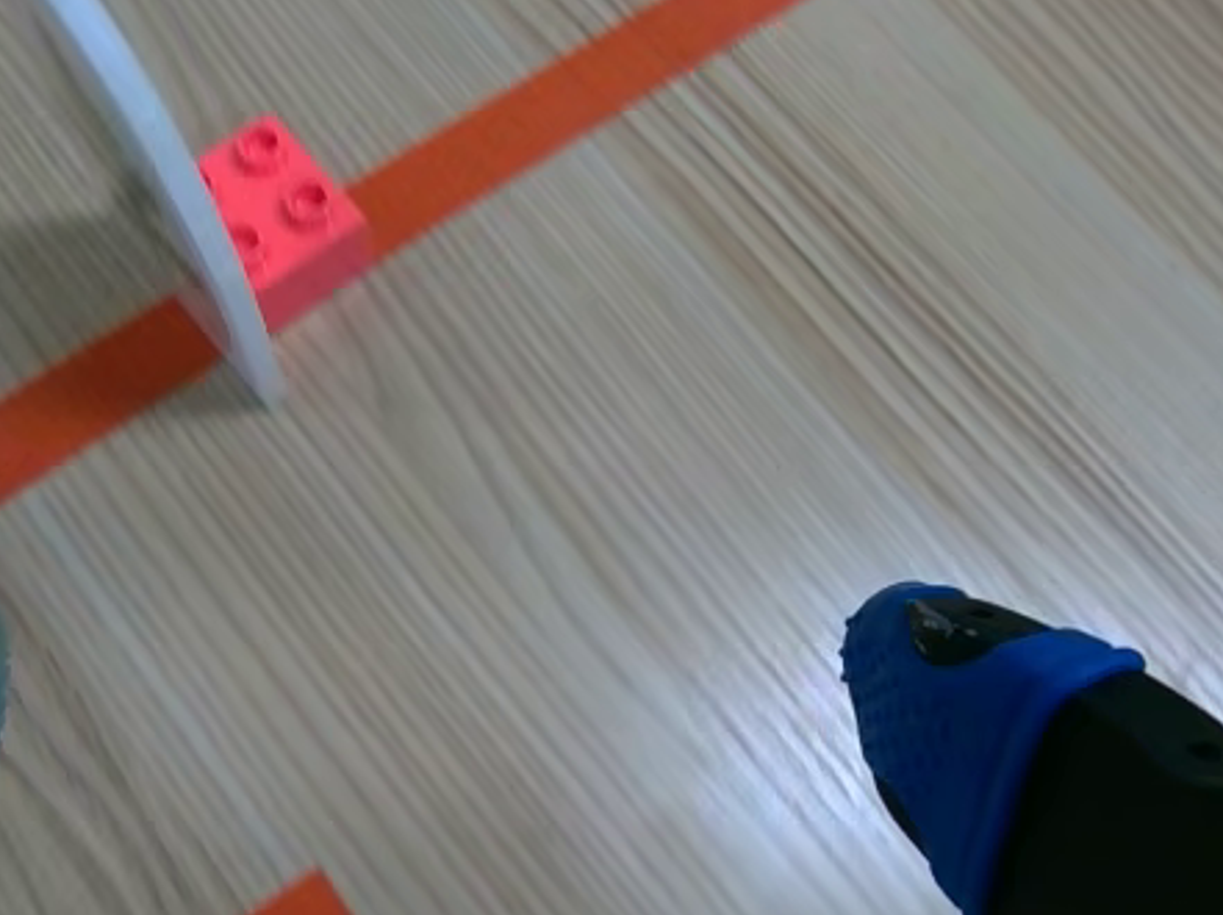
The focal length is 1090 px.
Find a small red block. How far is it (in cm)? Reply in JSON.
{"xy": [298, 225], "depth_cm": 21.6}
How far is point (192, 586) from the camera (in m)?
0.216
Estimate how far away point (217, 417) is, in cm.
22.6
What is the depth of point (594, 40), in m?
0.254
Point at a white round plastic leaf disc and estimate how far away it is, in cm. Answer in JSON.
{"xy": [112, 79], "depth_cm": 14.9}
